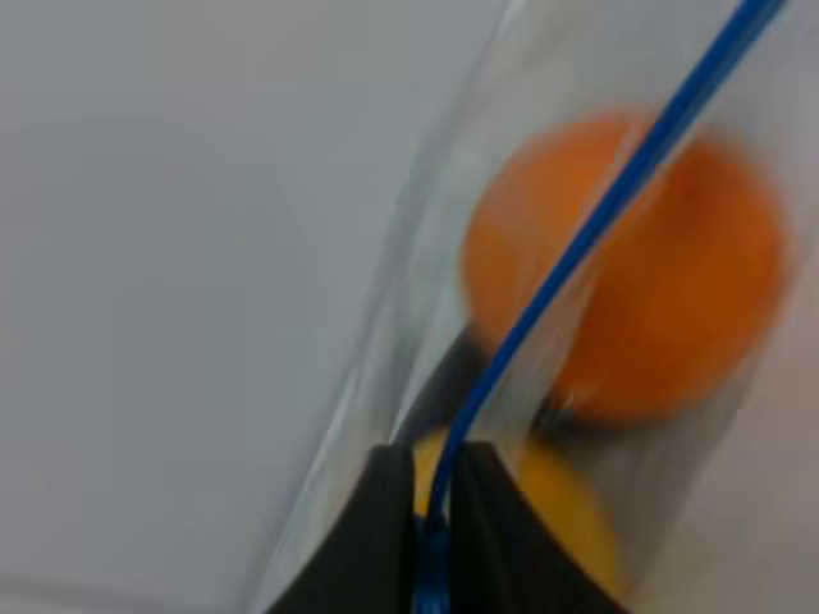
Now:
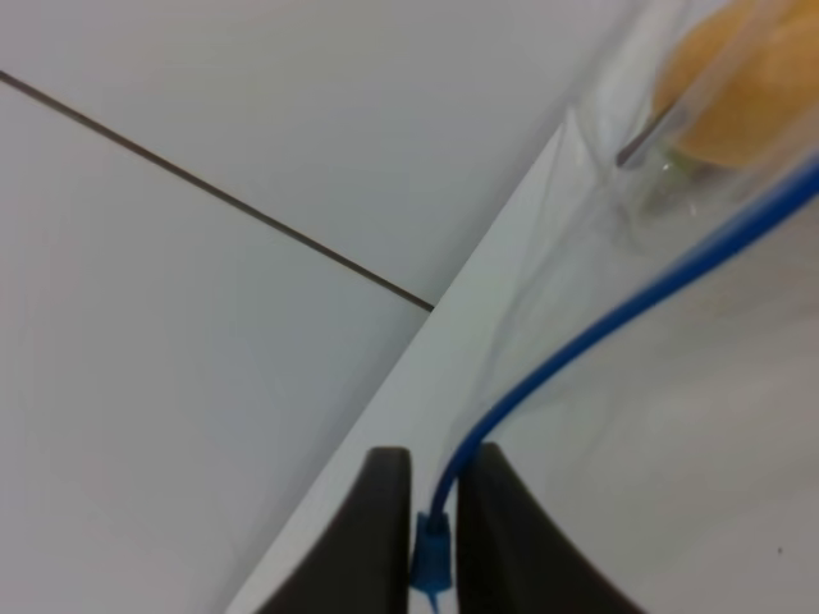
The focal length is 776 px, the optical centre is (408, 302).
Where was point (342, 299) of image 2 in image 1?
out of view
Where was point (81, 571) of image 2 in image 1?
out of view
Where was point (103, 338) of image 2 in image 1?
out of view
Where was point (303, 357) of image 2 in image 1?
out of view
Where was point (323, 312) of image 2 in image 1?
out of view
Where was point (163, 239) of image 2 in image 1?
out of view
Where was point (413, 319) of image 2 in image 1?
out of view
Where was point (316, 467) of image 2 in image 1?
out of view
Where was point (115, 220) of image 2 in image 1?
out of view
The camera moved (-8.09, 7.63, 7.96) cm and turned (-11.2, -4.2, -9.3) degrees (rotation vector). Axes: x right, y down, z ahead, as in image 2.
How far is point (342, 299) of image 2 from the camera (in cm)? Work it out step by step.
Same point in image 1: out of view, so can't triangulate
Depth ~ 29.4 cm
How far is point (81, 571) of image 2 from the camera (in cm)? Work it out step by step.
Same point in image 1: out of view, so can't triangulate
Depth ~ 28.8 cm
